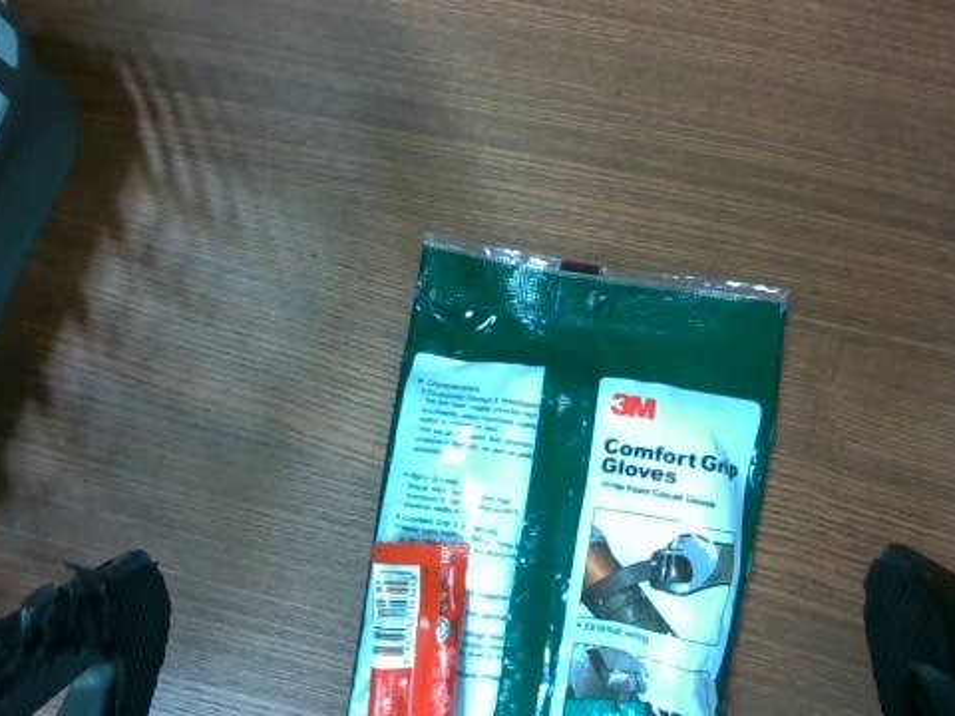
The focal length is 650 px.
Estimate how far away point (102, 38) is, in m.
0.28
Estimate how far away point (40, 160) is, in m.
0.25
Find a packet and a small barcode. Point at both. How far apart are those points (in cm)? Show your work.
Packet: at (583, 420), depth ≈ 23.4 cm
Small barcode: at (394, 577), depth ≈ 21.6 cm
Offset in the image plane ≈ 8.2 cm
Depth offset = 23.4 − 21.6 = 1.8 cm
Total distance = √(offset in the image plane² + depth offset²) = √(8.2² + 1.8²) = 8.4 cm
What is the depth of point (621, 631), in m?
0.23
